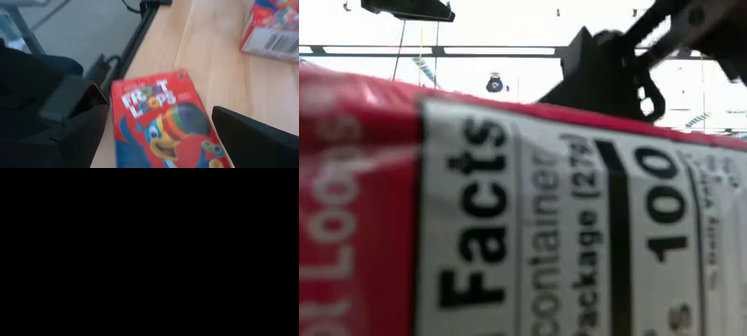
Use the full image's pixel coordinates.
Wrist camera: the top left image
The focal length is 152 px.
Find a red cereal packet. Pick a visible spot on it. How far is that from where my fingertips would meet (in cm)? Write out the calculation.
Where the fingertips would meet: at (162, 110), depth ≈ 10.9 cm
Red cereal packet: at (163, 126), depth ≈ 11.2 cm
Forward = object depth - fingertip depth = 11.2 - 10.9 = 0.3 cm
Right of the fingertips ≈ 0.1 cm
Down from the fingertips ≈ 1.2 cm
Straight-line distance = sqrt(forward^2 + right^2 + down^2) = sqrt(0.3^2 + 0.1^2 + 1.2^2) = 1.2 cm
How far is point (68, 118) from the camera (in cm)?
11.0
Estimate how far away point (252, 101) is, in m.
0.16
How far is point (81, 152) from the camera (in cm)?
7.5
